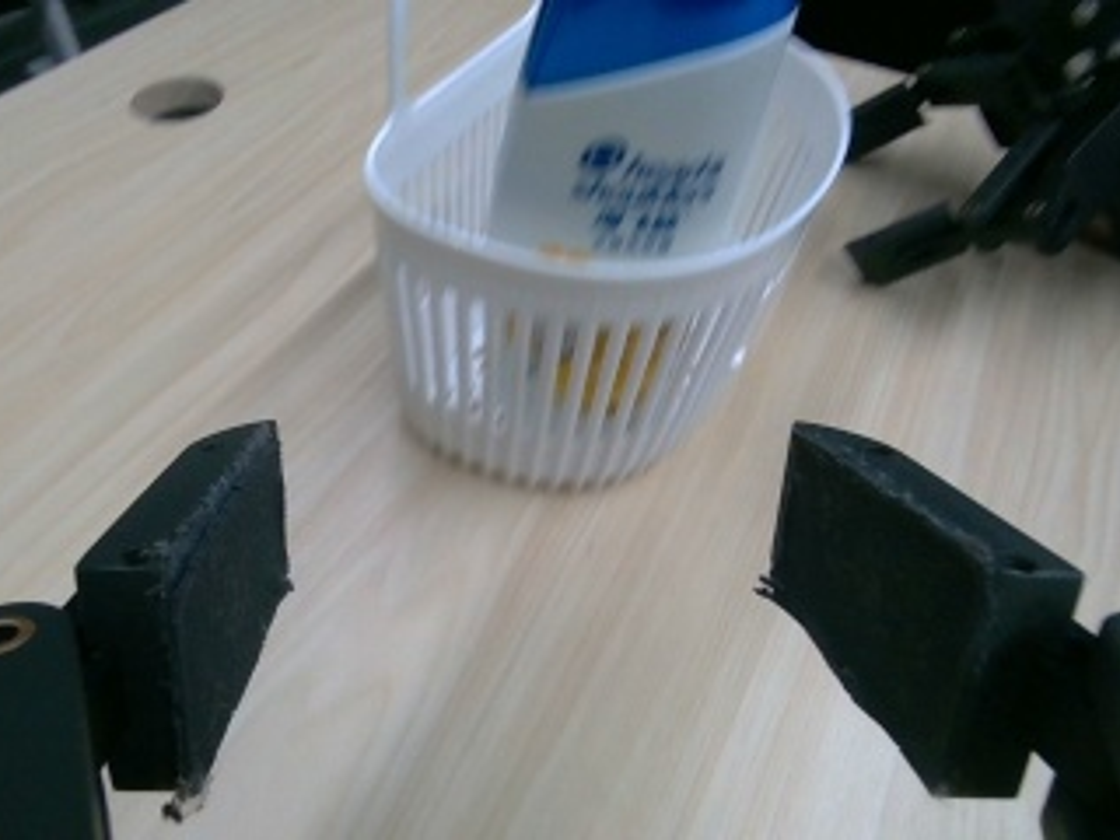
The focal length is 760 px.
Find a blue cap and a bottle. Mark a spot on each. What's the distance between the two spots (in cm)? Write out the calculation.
Blue cap: pixel (596, 36), depth ~ 15.2 cm
Bottle: pixel (649, 71), depth ~ 15.3 cm
Offset in the image plane ~ 1.3 cm
Depth offset = 15.3 - 15.2 = 0.1 cm
Straight-line distance = sqrt(offset in the image plane**2 + depth offset**2) = sqrt(1.3**2 + 0.1**2) = 1.3 cm
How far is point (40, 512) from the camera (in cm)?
24.8
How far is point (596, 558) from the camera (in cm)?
24.2
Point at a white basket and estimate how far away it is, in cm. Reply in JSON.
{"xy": [565, 362], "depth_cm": 20.3}
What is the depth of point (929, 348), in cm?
30.3
